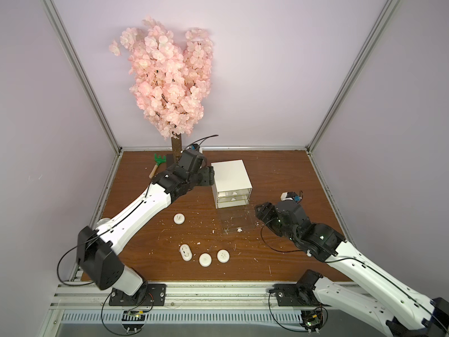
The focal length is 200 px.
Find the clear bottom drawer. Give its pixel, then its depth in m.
(233, 220), 0.939 m
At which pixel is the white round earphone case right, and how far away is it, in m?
(223, 254), 0.820 m
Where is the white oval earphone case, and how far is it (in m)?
(186, 252), 0.830 m
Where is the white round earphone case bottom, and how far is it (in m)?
(205, 259), 0.812 m
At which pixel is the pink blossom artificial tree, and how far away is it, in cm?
(171, 83), 66.6 cm
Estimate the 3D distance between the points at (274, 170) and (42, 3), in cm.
119.2
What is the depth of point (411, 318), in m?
0.393
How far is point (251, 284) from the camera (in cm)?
78.2
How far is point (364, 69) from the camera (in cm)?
85.9
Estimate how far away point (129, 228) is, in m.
0.453
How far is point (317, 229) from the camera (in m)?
0.525
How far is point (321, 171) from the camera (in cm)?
117.9
